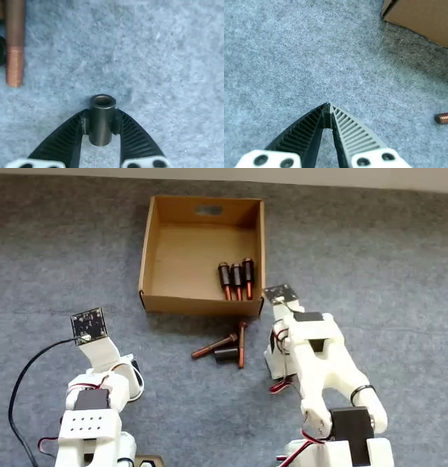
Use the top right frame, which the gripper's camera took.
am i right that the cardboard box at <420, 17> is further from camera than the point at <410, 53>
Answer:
nope
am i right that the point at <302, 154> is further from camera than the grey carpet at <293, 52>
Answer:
nope
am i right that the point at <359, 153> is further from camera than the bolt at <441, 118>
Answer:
nope
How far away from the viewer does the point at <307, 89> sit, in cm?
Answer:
13.4 cm
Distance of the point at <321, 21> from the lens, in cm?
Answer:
14.2 cm
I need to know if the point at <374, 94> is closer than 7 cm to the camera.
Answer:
nope
